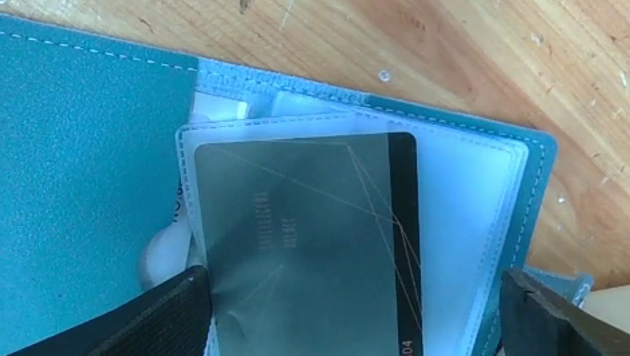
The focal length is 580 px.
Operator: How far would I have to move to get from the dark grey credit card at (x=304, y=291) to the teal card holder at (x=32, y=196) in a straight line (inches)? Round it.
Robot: About 3 inches.
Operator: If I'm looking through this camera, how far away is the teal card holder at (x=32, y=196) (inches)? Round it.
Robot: Depth: 6 inches.
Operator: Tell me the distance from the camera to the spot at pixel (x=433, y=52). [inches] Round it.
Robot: That's 6 inches.
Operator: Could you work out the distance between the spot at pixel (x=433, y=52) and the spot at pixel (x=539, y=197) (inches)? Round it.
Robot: It comes to 2 inches.
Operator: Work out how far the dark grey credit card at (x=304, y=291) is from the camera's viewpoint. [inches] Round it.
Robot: The camera is 6 inches from the dark grey credit card at (x=304, y=291).
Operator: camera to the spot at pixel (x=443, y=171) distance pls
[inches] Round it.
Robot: I'd say 6 inches.
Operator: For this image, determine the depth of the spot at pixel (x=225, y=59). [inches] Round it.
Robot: That's 6 inches.
